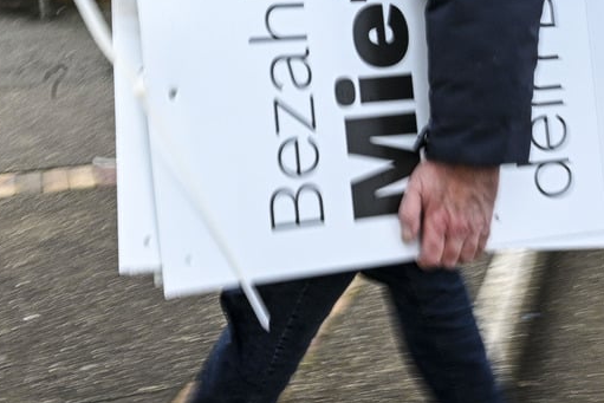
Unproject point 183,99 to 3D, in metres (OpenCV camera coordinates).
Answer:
(-0.18, -0.16, 1.33)

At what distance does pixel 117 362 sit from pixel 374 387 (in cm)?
78

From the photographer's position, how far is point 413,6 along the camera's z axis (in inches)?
54.9

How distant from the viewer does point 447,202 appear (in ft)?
4.50

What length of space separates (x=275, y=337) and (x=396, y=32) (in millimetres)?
658

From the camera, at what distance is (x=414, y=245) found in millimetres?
1423

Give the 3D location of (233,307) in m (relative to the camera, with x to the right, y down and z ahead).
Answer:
(-0.13, 0.21, 1.70)

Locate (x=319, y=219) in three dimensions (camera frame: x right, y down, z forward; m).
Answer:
(0.03, 0.03, 1.40)

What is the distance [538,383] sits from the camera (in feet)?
7.70

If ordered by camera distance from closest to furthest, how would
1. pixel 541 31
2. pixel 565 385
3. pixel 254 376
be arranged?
pixel 541 31 → pixel 254 376 → pixel 565 385

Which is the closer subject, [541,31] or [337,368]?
[541,31]

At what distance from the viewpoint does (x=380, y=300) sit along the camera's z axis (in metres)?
2.88

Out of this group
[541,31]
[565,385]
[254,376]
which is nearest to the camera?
[541,31]

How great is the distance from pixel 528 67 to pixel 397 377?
1.38m

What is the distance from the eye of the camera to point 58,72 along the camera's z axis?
564cm

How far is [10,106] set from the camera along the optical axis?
16.6ft

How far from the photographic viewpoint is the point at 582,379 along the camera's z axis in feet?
7.68

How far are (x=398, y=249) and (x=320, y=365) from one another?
1.19 m

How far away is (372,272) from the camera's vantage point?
66.9 inches

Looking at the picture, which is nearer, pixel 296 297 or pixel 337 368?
pixel 296 297

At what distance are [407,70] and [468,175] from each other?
0.67 feet

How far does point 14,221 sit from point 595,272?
2265 mm
